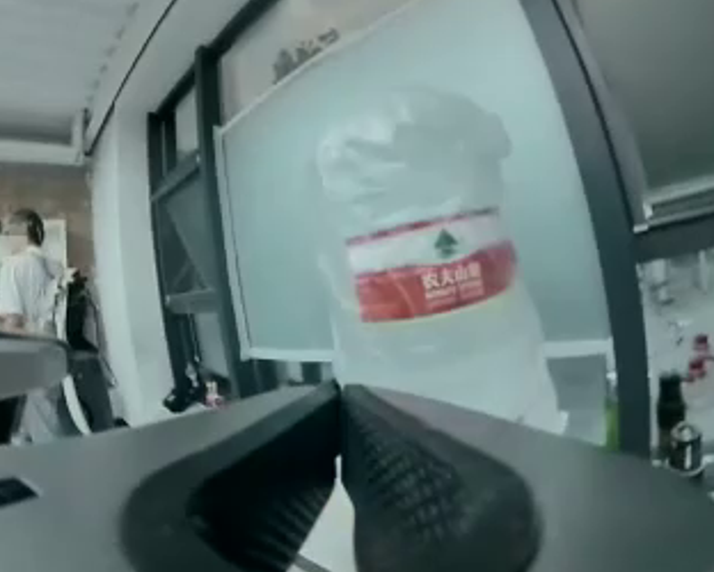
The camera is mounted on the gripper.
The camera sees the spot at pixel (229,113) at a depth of five feet.
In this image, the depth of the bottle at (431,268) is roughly one foot.
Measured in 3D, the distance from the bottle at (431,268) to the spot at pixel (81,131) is eleven feet.
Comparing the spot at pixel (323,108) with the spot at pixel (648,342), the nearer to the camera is the spot at pixel (648,342).
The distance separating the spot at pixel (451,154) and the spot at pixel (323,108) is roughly four feet.
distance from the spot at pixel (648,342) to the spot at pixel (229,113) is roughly seven feet
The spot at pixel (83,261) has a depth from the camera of nine feet.
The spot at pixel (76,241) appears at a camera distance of eight feet.
